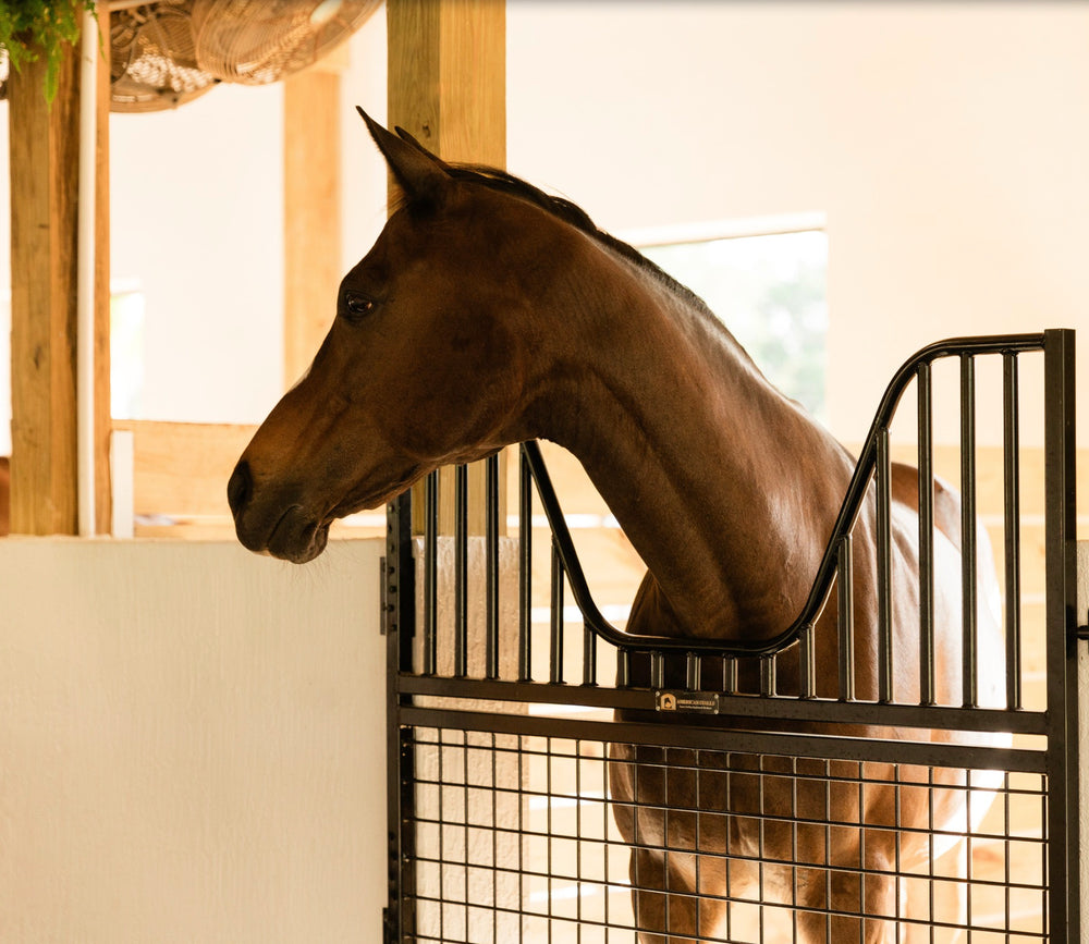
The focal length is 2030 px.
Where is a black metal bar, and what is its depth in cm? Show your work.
Location: (741, 706)
Edge pixels: (401, 684), (1045, 723)
Size in the image = √((1045 − 401)² + (723 − 684)²) = 645 px
Physical size ≈ 105.0 cm
Distance = focal length × physical size / size in the image = 2030 × 105.0 / 645 = 330.5 cm
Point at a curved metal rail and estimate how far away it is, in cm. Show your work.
Location: (840, 529)
Edge pixels: (587, 625), (1040, 346)
Size in the image = √((1040 − 587)² + (625 − 346)²) = 532 px
Physical size ≈ 86.5 cm
Distance = focal length × physical size / size in the image = 2030 × 86.5 / 532 = 330.1 cm
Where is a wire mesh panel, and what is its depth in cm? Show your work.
Location: (746, 730)
Edge pixels: (392, 789), (1073, 659)
Size in the image = √((1073 − 392)² + (789 − 659)²) = 693 px
Physical size ≈ 124.8 cm
Distance = focal length × physical size / size in the image = 2030 × 124.8 / 693 = 365.6 cm
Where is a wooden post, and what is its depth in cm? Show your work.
Location: (51, 295)
Edge pixels: (51, 530), (103, 3)
Size in the image = √((103 − 51)² + (530 − 3)²) = 530 px
Physical size ≈ 126.7 cm
Distance = focal length × physical size / size in the image = 2030 × 126.7 / 530 = 485.3 cm
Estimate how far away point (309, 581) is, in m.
4.057
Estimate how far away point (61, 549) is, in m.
4.534
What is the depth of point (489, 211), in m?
3.381
